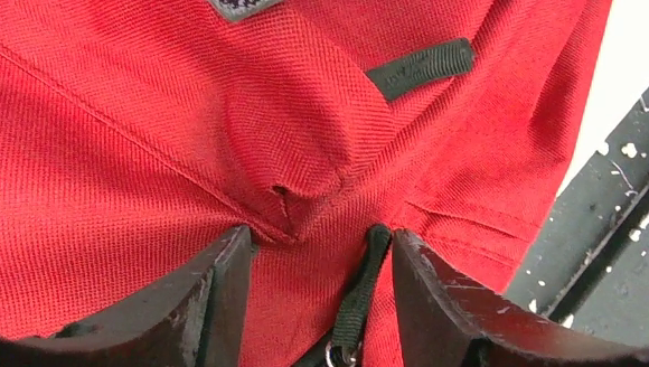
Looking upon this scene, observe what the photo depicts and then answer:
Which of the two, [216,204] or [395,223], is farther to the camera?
[395,223]

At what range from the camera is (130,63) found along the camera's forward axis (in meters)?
0.140

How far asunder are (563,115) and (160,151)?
0.528 feet

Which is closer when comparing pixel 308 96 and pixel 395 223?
pixel 308 96

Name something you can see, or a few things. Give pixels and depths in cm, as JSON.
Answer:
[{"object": "black zipper pull strap", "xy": [356, 292], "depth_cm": 16.2}]

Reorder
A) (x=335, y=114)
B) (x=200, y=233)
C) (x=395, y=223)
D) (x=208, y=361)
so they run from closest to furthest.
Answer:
1. (x=208, y=361)
2. (x=335, y=114)
3. (x=200, y=233)
4. (x=395, y=223)

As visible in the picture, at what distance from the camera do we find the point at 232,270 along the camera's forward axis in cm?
11.7

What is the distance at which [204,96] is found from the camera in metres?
0.142

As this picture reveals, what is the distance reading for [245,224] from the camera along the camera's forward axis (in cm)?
14.4

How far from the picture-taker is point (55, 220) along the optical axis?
0.429 feet

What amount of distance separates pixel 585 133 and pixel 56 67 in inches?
9.35

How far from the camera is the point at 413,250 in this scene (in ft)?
0.393

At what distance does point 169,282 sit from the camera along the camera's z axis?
3.87 inches

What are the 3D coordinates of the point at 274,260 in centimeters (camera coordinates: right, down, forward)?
(-1.6, 2.4, 15.2)

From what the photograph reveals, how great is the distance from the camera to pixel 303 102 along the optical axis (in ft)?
0.412

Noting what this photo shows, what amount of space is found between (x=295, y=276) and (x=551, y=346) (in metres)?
0.102

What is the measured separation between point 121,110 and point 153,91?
0.035ft

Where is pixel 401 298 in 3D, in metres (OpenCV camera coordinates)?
(0.019, 0.029, 0.122)
